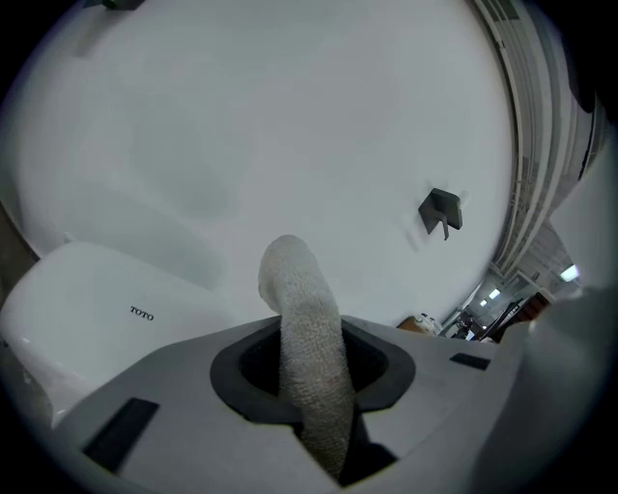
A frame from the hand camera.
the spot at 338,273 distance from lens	457mm
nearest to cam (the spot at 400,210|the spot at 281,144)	the spot at 281,144
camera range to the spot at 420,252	559mm
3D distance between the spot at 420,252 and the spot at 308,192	580mm
